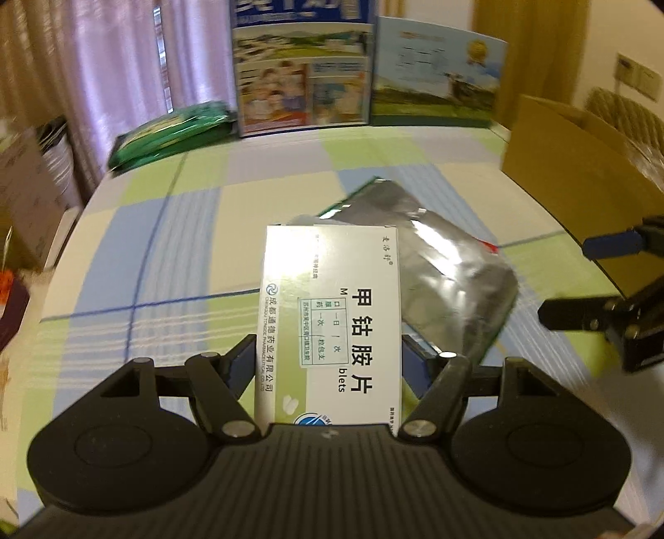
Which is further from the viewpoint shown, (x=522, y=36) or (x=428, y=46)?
(x=522, y=36)

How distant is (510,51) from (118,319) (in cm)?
93.5

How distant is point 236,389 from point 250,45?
448mm

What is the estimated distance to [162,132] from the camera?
399 mm

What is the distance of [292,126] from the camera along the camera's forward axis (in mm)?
471

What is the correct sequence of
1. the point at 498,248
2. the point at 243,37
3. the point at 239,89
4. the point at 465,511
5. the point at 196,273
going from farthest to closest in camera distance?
1. the point at 239,89
2. the point at 243,37
3. the point at 498,248
4. the point at 196,273
5. the point at 465,511

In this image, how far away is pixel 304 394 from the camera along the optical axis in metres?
0.13

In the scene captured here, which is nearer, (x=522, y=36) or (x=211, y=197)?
(x=211, y=197)

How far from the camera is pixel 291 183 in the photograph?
0.36 m

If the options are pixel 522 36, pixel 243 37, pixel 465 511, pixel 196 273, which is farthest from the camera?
pixel 522 36

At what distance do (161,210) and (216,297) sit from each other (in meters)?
0.16

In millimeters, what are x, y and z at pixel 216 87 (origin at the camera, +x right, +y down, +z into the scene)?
(-501, -787, 1143)

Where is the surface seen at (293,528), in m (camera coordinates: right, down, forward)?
(-0.006, 0.041, 0.035)

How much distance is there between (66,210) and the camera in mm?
949

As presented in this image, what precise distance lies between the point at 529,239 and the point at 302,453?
1.158ft

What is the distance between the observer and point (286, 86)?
42.0cm

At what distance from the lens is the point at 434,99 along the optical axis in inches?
19.02

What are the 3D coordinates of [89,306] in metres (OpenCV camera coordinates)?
(-0.231, 0.040, 0.229)

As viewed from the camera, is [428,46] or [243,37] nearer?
[243,37]

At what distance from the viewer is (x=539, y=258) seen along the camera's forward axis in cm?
28.5

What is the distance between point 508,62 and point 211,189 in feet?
2.53

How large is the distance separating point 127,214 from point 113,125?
119.5cm

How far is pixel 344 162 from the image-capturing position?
404 millimetres
